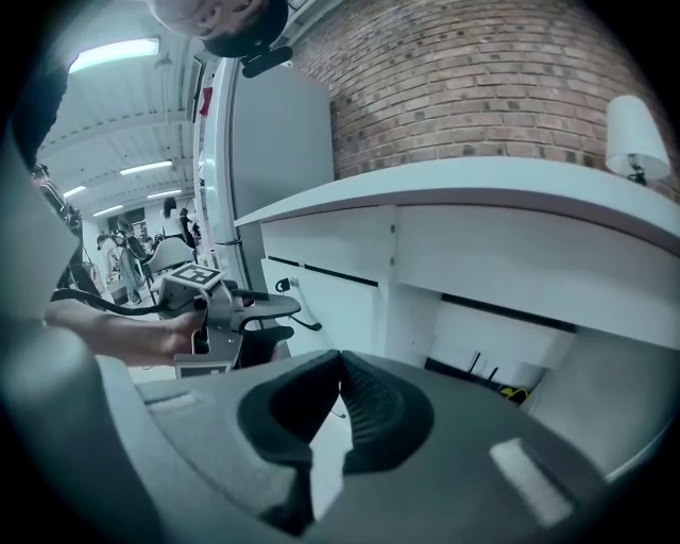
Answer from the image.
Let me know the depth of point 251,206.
roughly 19.7 in
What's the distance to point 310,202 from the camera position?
roughly 4.6 in
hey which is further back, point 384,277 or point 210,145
point 210,145
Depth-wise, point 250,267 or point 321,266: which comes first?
point 321,266
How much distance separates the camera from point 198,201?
roughly 28.0 in
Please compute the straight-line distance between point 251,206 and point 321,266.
roughly 17.7 in
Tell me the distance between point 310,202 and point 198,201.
roughly 41.5 in
